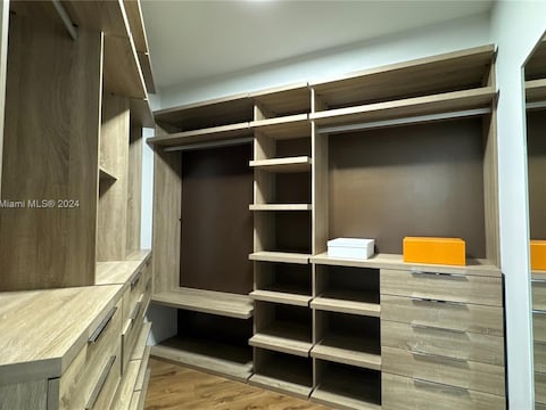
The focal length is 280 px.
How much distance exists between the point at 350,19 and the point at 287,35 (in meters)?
0.43

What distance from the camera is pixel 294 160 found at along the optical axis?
1.85 metres

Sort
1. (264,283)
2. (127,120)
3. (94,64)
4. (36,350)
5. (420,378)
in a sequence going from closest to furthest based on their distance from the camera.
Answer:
(36,350) < (94,64) < (420,378) < (127,120) < (264,283)

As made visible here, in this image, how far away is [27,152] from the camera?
1.02m

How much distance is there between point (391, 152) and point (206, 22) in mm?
1483

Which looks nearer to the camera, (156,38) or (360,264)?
(360,264)

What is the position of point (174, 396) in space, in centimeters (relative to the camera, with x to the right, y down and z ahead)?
(-64, 129, 193)

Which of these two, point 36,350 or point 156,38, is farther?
point 156,38

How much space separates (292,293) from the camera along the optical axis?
1990 mm

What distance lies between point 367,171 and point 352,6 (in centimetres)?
103

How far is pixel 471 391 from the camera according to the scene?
132cm

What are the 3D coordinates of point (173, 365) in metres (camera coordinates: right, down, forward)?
(-0.79, 1.30, 2.35)

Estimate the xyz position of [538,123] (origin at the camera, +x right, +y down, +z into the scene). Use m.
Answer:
(0.99, -0.30, 0.94)

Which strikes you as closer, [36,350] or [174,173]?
[36,350]

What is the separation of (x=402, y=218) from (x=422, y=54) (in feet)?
3.53

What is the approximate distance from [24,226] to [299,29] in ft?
5.79

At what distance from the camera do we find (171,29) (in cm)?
187

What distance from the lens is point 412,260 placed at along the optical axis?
1.52 meters

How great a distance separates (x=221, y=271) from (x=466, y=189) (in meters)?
2.05

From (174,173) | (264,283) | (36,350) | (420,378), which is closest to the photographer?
(36,350)

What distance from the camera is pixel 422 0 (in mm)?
1482

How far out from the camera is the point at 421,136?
71.0 inches

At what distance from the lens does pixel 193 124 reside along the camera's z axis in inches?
110
